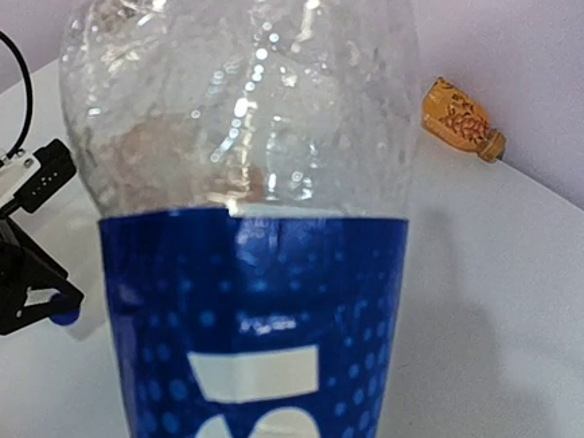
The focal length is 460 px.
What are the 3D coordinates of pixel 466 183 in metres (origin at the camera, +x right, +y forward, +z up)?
(0.209, 0.524, 0.044)

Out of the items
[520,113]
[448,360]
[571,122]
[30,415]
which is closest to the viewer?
[30,415]

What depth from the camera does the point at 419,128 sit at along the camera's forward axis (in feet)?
1.90

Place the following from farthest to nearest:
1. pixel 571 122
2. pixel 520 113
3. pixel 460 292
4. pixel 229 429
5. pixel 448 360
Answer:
pixel 520 113
pixel 571 122
pixel 460 292
pixel 448 360
pixel 229 429

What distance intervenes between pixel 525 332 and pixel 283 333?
1.424ft

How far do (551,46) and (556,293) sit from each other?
0.27 m

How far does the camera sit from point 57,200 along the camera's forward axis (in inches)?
18.38

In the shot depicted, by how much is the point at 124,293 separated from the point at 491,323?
426 millimetres

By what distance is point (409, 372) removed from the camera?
37.3 cm

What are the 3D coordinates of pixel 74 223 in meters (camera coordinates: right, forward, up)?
(-0.229, 0.448, -0.003)

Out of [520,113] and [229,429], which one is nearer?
[229,429]

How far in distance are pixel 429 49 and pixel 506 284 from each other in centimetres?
30.2

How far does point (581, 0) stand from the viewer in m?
0.39

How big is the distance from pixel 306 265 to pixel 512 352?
1.367 feet

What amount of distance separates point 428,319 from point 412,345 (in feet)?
0.11

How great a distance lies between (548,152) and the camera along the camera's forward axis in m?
0.52

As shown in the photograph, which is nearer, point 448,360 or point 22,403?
point 22,403

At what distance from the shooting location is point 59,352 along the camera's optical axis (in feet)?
1.17

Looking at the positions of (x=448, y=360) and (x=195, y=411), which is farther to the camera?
(x=448, y=360)

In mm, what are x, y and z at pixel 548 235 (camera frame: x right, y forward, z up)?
(302, 483, -16)

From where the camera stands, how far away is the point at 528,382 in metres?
0.37

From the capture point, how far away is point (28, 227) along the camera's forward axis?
0.44 m

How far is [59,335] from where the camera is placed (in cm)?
36.7
